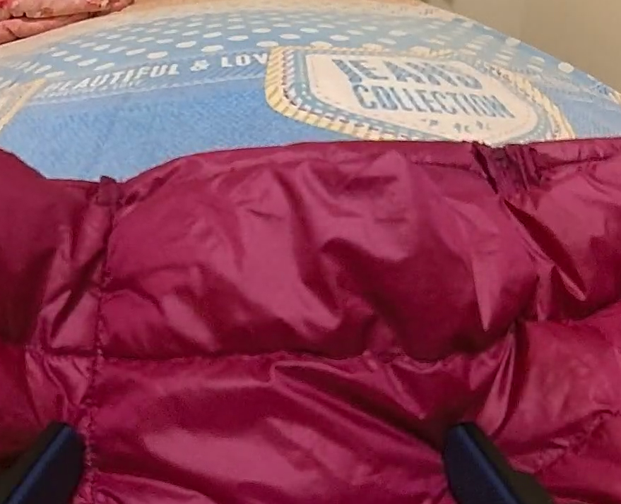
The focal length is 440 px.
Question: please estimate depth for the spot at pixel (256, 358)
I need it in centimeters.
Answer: 10.7 cm from the camera.

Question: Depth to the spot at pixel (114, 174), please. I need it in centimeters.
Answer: Looks like 26.9 cm.

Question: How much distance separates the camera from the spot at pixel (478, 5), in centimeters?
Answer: Roughly 166.8 cm.

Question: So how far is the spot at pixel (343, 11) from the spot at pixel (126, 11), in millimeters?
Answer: My estimate is 583 mm.

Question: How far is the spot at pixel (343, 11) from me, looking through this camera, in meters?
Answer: Maybe 0.839 m.

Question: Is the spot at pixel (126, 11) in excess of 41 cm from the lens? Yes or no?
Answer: Yes.

